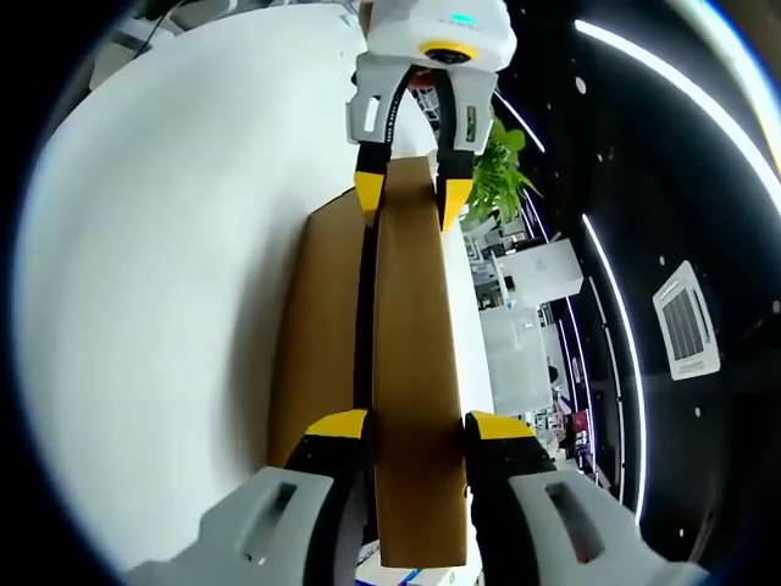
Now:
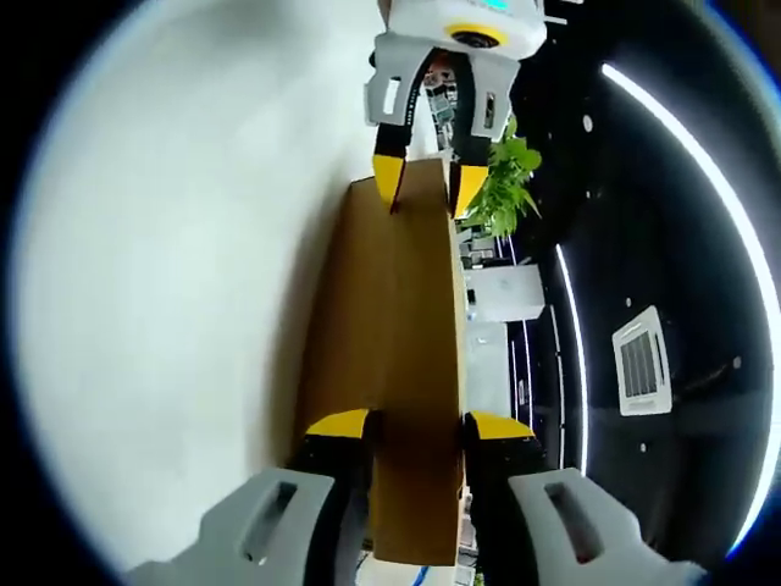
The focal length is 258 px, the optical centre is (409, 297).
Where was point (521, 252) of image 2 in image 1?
[551, 228]
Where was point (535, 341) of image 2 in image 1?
[580, 316]
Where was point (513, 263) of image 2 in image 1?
[545, 241]
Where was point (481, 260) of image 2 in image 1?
[513, 244]
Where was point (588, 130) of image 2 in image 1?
[583, 91]
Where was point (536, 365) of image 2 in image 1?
[585, 340]
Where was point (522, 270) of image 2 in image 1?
[555, 247]
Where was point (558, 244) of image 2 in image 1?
[584, 214]
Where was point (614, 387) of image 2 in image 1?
[663, 352]
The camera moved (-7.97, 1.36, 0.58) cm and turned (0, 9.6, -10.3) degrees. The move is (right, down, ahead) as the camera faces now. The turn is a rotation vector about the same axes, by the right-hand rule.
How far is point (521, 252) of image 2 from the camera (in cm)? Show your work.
In image 1: (551, 228)
Lens distortion: too large to triangulate
Estimated depth ≈ 505.8 cm
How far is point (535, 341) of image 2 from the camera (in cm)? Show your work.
In image 1: (580, 316)
Lens distortion: too large to triangulate
Estimated depth ≈ 518.5 cm
